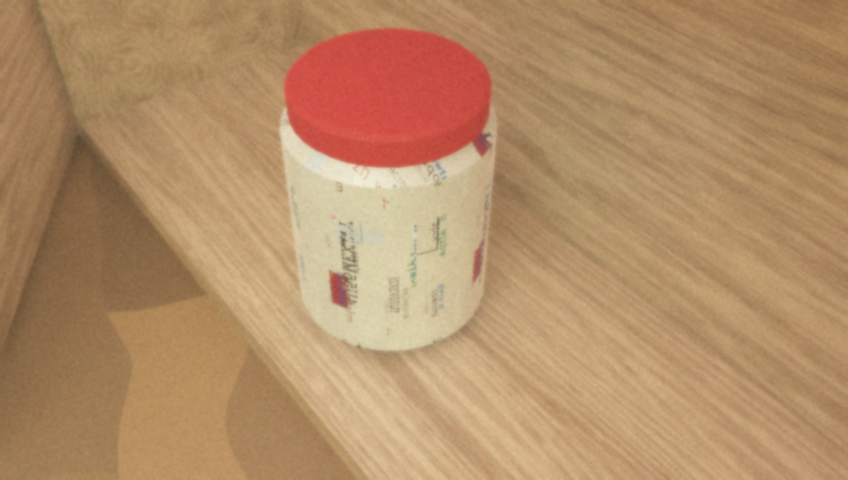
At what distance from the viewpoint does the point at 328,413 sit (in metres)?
0.344

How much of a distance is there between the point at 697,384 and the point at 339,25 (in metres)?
0.307

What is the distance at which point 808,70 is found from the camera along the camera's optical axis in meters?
0.276

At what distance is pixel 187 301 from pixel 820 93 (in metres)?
0.292

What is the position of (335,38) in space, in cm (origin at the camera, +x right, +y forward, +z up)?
(-3.6, 33.9, 8.3)

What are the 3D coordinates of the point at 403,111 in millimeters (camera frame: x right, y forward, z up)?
(-7, 300, 47)

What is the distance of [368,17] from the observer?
486 millimetres

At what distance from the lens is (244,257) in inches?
16.23

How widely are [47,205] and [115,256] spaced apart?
0.054 metres

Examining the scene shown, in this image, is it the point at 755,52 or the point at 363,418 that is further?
the point at 363,418

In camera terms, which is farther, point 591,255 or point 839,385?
point 591,255

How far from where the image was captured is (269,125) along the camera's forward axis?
1.626 feet

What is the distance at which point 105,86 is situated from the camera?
0.491 meters

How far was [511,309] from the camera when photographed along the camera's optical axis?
388 millimetres

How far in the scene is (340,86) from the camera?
31.2 centimetres

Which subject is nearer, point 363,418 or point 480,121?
point 480,121

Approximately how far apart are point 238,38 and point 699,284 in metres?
0.330
